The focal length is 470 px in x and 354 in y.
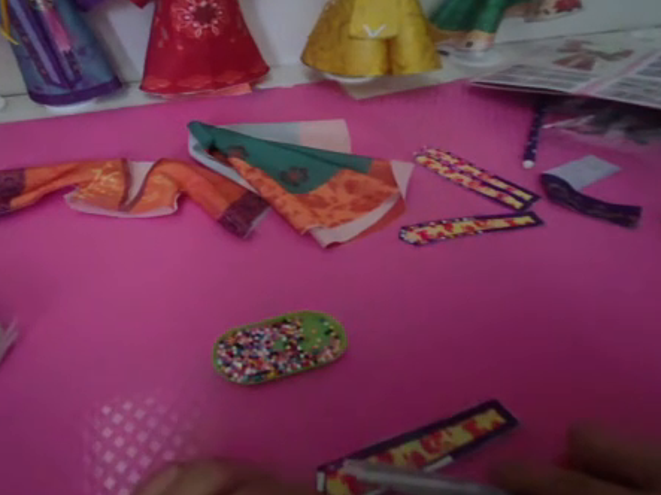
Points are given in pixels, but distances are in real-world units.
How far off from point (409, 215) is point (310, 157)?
0.101m

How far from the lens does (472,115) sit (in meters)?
0.482

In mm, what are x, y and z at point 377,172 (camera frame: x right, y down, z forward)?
(36, -79, 377)

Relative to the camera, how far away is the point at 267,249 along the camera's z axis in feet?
1.118

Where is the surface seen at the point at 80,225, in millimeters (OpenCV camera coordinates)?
(-192, -18, 333)

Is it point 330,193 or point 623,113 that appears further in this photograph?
point 623,113

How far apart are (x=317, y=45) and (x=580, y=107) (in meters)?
0.273

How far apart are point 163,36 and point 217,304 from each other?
348mm

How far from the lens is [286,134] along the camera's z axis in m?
0.423

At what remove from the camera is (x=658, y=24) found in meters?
0.657

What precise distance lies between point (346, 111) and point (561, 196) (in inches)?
8.46

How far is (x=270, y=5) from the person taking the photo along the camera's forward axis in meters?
0.456

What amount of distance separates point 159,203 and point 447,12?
450mm

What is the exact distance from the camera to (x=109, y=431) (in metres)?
0.244

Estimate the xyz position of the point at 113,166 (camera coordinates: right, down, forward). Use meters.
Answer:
(-0.187, -0.089, 0.367)

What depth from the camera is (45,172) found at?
35.4 cm

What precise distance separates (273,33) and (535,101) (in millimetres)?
297

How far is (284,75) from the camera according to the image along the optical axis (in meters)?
0.520

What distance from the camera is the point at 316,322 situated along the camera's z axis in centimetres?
30.2
